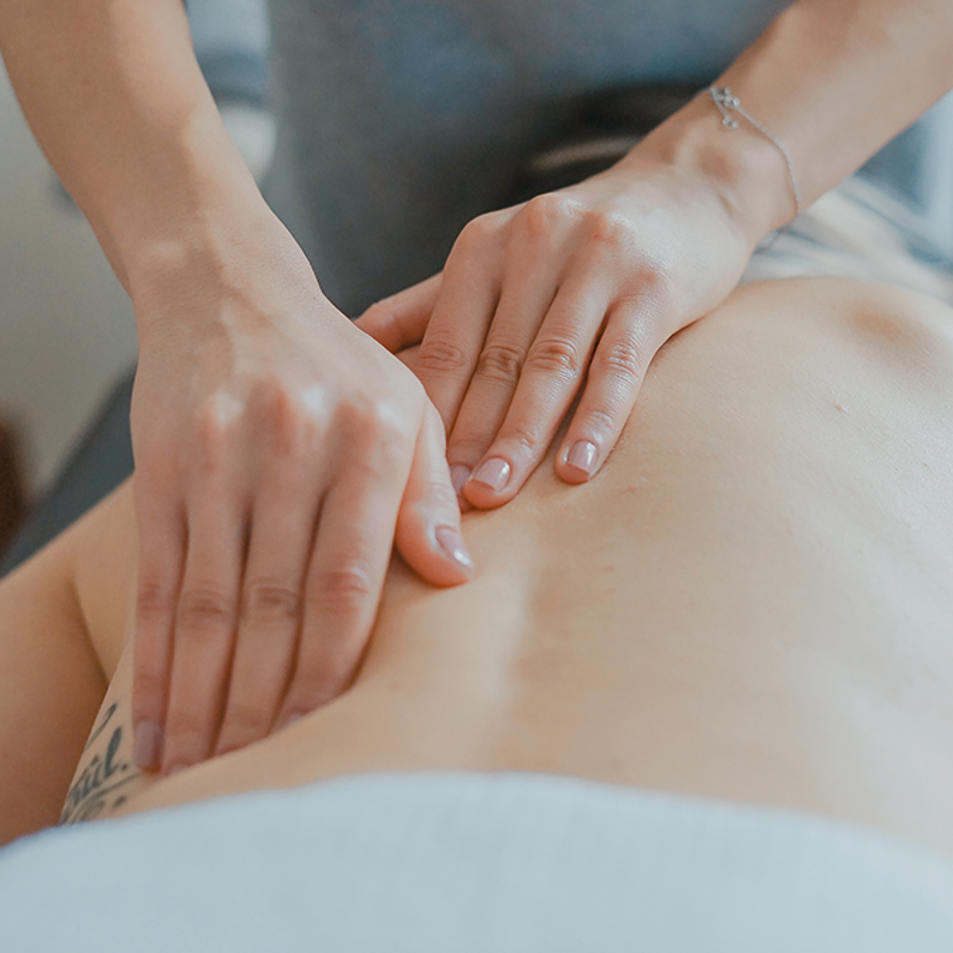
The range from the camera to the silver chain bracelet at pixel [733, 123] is 48.3 centimetres.
